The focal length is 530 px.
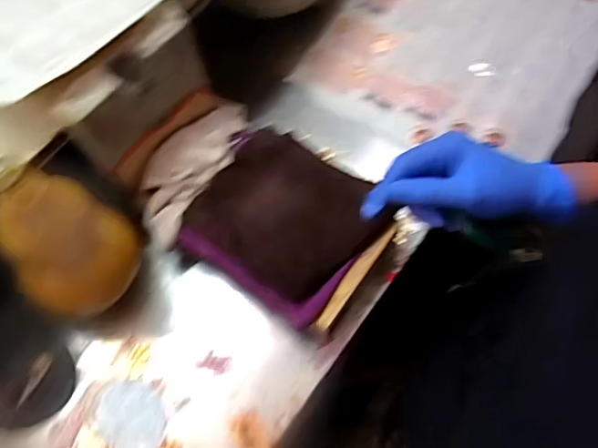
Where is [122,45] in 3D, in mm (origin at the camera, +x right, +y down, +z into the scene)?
(-137, -139, 411)

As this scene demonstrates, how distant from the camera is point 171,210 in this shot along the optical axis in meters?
0.484

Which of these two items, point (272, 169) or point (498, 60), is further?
point (498, 60)

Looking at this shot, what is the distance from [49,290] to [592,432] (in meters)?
0.496

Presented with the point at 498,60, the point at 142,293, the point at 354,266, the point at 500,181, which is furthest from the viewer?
the point at 498,60

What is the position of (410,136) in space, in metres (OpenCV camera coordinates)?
(0.117, -0.092, 0.556)

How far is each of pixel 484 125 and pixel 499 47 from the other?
9.9 cm

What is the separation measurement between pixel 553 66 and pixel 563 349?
294 millimetres

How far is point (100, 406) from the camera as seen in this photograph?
452 millimetres

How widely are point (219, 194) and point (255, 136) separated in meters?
0.073

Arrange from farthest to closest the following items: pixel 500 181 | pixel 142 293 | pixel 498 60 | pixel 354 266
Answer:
1. pixel 498 60
2. pixel 142 293
3. pixel 354 266
4. pixel 500 181

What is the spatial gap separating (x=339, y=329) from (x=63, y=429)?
24.9 cm

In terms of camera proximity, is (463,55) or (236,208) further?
(463,55)

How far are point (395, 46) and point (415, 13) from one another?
0.175ft

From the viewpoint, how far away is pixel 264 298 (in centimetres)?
45.3

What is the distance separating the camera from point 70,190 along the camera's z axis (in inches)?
16.04

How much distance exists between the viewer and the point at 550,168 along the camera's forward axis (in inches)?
16.22

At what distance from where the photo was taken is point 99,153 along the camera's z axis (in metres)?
0.444

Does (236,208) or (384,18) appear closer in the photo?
(236,208)

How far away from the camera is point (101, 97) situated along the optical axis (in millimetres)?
415

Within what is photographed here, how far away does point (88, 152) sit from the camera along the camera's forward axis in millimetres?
438

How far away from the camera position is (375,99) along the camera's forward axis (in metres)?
0.574

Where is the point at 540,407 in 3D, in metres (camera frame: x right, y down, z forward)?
(0.231, 0.176, 0.507)
